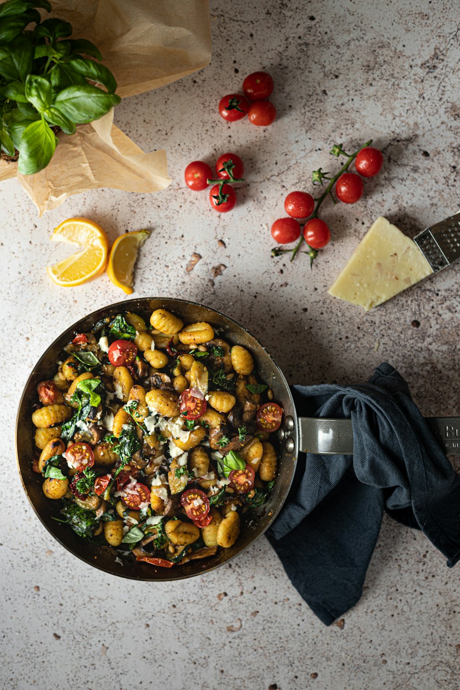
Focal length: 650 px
Operator: How far should the jaws open to grab the hard cheese block (mm)?
Robot: 64 millimeters
Operator: Is the breadth of the frying pan seen at column 107, row 552 smaller than 600 millimeters? Yes or no?
Robot: yes
Operator: Do you know how wide the food in pan seen at column 156, row 437 is (mm)?
Robot: 238 millimeters
Operator: Hey, how wide's the lemon wedge seen at column 82, row 258 (mm)?
Robot: 59 millimeters
